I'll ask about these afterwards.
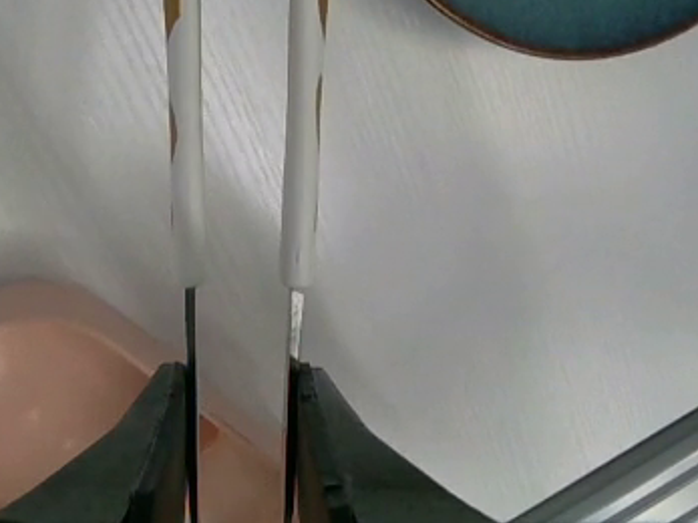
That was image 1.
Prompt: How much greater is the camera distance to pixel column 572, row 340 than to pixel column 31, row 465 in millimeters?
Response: by 88 mm

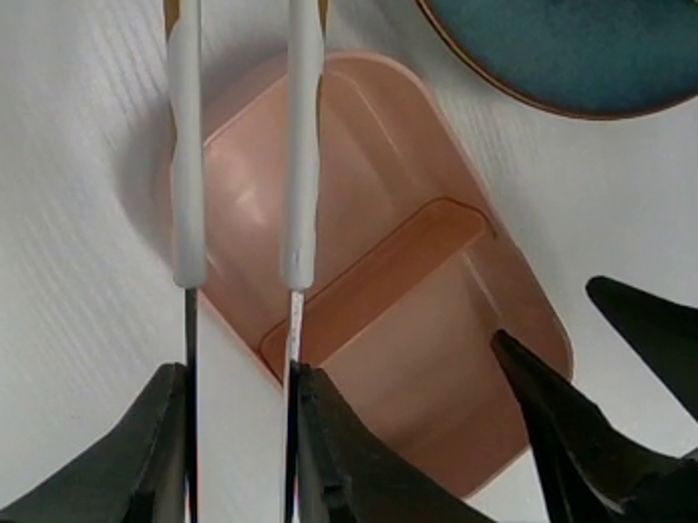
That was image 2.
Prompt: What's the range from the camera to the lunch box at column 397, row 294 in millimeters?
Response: The depth is 300 mm.

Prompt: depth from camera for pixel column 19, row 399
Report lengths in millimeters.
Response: It's 280 mm away.

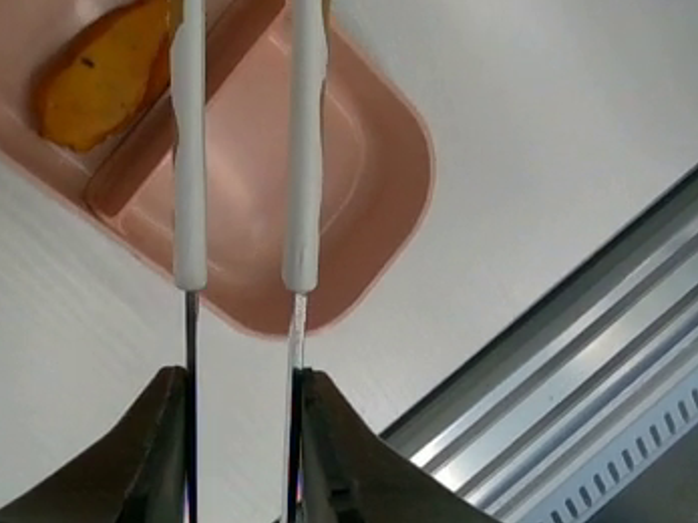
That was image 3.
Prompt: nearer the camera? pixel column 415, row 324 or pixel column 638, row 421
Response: pixel column 415, row 324

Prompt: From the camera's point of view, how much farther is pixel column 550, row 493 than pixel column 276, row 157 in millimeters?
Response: I'd say 140 mm.

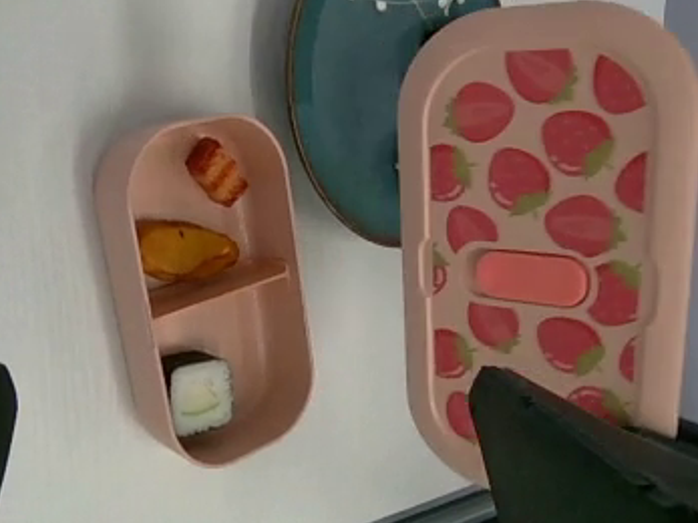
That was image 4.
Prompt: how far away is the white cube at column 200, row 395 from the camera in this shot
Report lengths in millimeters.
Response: Depth: 428 mm.

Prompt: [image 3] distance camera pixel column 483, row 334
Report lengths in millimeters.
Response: The depth is 396 mm.

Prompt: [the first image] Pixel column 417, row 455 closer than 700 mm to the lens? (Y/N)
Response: Y

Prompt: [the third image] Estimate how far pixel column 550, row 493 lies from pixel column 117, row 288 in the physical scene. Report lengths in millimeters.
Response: Around 281 mm.

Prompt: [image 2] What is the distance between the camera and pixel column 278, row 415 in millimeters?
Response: Its depth is about 328 mm.

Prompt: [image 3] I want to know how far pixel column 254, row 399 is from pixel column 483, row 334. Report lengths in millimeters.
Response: I get 122 mm.

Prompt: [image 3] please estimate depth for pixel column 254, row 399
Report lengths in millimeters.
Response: It's 344 mm away.

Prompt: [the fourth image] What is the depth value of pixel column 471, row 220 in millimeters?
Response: It's 295 mm away.

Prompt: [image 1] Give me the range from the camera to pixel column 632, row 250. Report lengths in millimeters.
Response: Its depth is about 372 mm.

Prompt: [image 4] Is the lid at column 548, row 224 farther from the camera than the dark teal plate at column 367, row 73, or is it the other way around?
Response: I think the dark teal plate.

